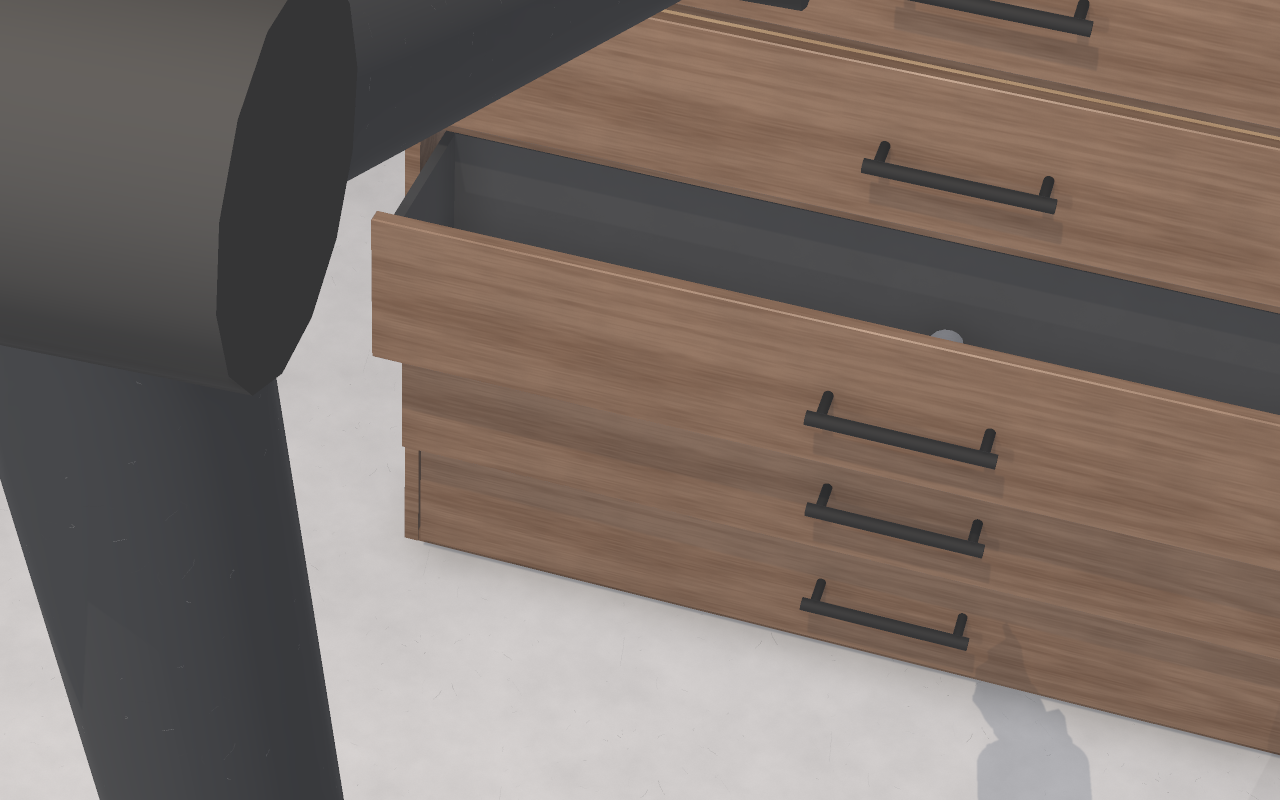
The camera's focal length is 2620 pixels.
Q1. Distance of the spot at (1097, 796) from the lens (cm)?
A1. 212 centimetres

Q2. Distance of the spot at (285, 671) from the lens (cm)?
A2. 44 centimetres

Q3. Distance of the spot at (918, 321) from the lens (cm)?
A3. 204 centimetres

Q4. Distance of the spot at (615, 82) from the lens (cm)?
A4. 192 centimetres

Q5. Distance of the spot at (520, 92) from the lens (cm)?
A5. 195 centimetres

